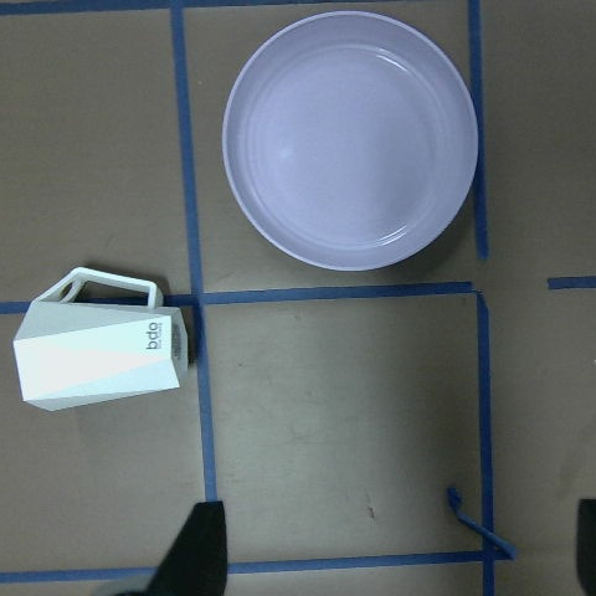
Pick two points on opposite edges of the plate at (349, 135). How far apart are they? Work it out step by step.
Actual size ≈ 20.1 cm
Opposite edges: (222, 140), (477, 140)
Size in pixels = 477 − 222 = 255 px
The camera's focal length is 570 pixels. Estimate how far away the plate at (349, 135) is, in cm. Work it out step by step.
Depth = focal length × actual size ÷ size in pixels = 570 × 20.1 ÷ 255 = 44.9 cm
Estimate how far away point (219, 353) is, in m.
0.488
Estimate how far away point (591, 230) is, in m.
0.486
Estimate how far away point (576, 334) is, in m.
0.494
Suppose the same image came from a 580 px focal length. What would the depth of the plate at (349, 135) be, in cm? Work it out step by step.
Depth = focal length × actual size ÷ size in pixels = 580 × 20.1 ÷ 255 = 45.7 cm
